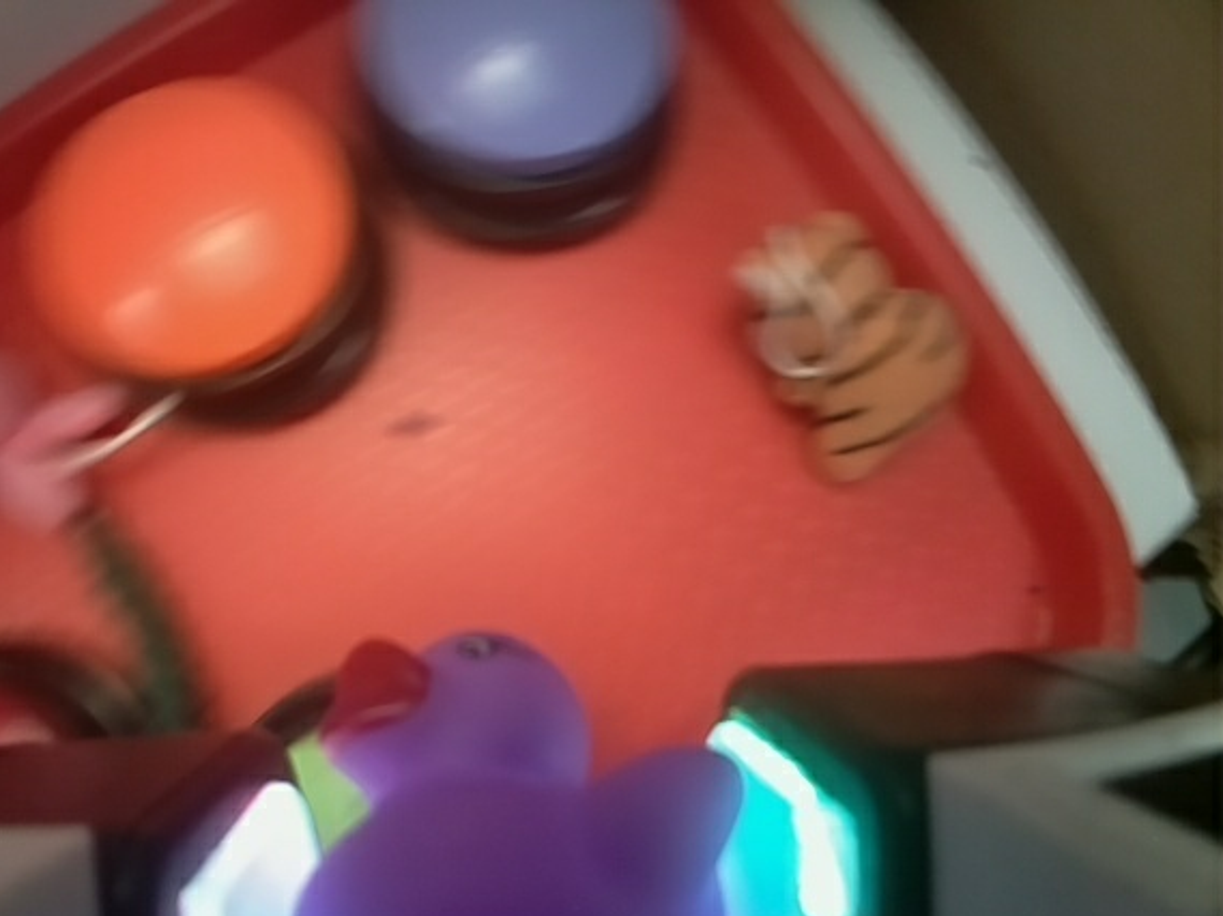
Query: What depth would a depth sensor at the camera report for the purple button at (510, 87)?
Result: 15.3 centimetres
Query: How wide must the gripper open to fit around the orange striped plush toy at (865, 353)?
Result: 3.8 centimetres
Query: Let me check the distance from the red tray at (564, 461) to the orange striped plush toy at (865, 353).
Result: 7.6 centimetres
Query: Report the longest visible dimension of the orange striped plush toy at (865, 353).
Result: 5.6 centimetres
